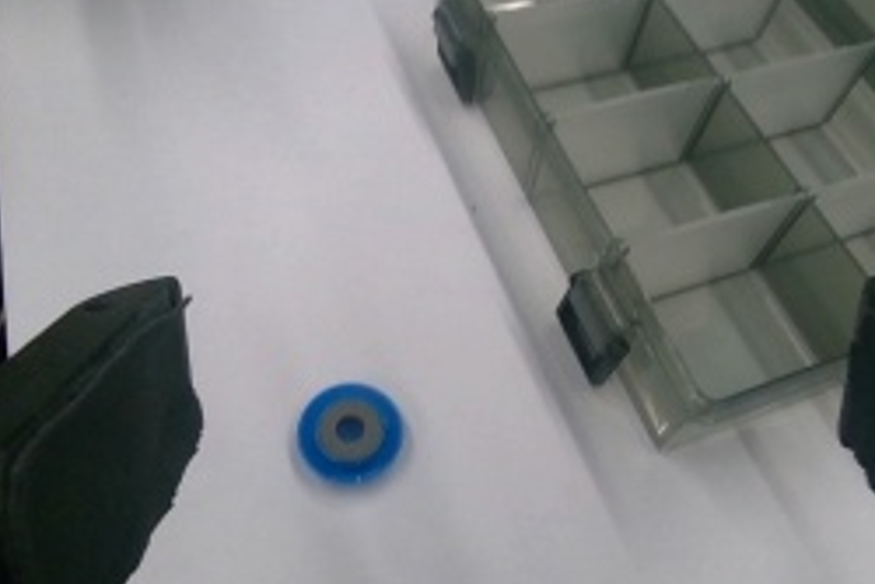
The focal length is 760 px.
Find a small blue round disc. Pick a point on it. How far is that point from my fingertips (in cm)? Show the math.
Where the fingertips would meet: at (506, 306), depth ≈ 11.2 cm
Small blue round disc: at (351, 428), depth ≈ 21.3 cm
Forward = object depth - fingertip depth = 21.3 - 11.2 = 10.1 cm
Right of the fingertips ≈ -3.5 cm
Down from the fingertips ≈ 4.0 cm
Total distance = sqrt(forward^2 + right^2 + down^2) = sqrt(10.1^2 + (-3.5)^2 + 4.0^2) = 11.4 cm
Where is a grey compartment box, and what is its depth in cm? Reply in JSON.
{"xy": [799, 96], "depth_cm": 27.0}
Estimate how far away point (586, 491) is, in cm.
21.4
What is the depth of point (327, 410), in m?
0.212
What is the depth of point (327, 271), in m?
0.246
